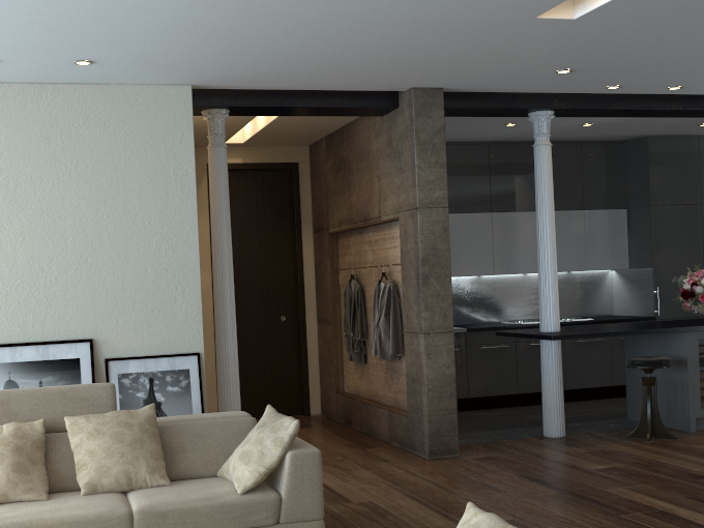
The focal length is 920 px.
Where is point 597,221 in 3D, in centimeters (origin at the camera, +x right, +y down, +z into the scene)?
(289, -50, 1110)

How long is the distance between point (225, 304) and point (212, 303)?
254cm

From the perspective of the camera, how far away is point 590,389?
415 inches

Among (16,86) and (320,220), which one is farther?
(320,220)

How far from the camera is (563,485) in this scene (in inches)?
251

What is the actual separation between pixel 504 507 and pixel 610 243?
6.02 meters

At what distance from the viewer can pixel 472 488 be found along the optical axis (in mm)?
6366

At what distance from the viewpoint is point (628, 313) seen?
11279 mm

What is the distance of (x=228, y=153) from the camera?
9.92 meters

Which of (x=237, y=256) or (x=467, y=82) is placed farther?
(x=237, y=256)

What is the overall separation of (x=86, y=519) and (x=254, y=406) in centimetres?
561

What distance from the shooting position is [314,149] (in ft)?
33.0

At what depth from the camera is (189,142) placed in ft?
22.5

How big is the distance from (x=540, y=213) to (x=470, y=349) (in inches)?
88.4

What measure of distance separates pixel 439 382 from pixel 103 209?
298 centimetres

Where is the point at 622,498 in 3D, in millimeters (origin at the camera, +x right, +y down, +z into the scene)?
(1727, 1501, 5946)

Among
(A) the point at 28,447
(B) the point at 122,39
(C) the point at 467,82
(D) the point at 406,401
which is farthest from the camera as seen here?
(D) the point at 406,401

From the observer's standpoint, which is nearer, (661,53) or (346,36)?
(346,36)

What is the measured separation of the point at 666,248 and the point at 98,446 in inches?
312

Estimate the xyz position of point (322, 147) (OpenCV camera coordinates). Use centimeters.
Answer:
(-32, -123, 976)

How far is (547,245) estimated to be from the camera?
27.2 ft

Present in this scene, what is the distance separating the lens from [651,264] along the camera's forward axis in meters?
10.9

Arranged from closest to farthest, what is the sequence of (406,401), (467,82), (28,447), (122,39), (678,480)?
(28,447) < (122,39) < (678,480) < (467,82) < (406,401)
